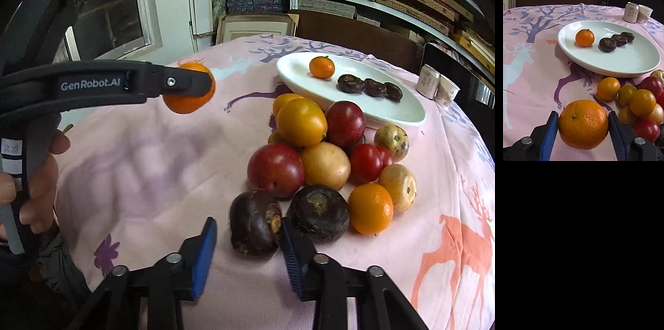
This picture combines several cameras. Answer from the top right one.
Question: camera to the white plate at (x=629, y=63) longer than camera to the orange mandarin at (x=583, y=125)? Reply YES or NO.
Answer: YES

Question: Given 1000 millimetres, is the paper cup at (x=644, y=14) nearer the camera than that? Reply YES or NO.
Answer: YES

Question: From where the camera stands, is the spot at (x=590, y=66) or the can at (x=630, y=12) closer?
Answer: The spot at (x=590, y=66)

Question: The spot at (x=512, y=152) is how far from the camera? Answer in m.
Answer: 0.063 metres

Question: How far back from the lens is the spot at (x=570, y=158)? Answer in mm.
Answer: 148 millimetres

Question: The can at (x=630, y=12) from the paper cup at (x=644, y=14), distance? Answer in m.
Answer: 0.071 metres

